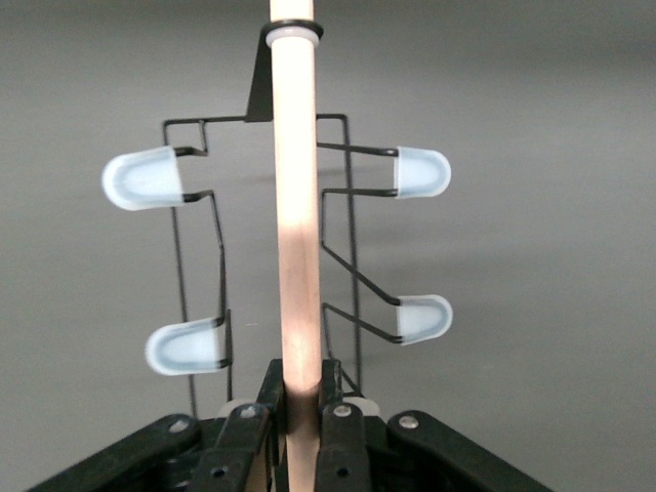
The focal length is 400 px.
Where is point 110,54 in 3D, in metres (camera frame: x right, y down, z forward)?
(-0.259, -0.230, 0.462)

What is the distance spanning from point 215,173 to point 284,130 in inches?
15.27

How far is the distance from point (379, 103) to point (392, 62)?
0.05 metres

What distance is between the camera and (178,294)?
508 millimetres

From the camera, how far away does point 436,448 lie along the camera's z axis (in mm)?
98

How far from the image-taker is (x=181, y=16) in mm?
459

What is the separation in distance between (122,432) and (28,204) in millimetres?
319

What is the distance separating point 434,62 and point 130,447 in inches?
19.69

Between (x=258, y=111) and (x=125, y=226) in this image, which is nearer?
(x=258, y=111)

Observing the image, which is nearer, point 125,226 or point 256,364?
point 125,226

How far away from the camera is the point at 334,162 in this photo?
1.609 feet

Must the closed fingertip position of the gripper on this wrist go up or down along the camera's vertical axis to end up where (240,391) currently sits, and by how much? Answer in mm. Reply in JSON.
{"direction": "down", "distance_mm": 126}

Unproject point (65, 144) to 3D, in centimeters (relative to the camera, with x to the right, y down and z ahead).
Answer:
(-32.0, -12.8, 47.4)

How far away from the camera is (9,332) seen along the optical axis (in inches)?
19.86

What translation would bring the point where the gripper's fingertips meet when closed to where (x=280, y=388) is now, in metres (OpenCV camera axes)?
(-0.008, -0.014, -0.025)

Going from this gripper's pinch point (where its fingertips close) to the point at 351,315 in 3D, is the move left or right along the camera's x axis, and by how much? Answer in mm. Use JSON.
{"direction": "right", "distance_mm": 36}

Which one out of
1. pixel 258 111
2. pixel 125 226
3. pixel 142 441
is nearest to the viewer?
pixel 142 441

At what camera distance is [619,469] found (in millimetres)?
572

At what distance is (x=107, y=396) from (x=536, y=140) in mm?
649

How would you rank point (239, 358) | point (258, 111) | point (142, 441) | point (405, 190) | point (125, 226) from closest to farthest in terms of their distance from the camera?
1. point (142, 441)
2. point (405, 190)
3. point (258, 111)
4. point (125, 226)
5. point (239, 358)

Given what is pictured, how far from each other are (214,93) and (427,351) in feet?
1.39

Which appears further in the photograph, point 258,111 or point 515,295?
point 515,295

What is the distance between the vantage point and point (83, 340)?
51.1 cm

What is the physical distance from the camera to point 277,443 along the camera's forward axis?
0.428ft

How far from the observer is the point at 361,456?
91 millimetres

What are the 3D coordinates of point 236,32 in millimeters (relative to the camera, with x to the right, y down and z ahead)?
(-112, -257, 464)

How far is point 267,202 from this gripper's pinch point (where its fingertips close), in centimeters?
35.9
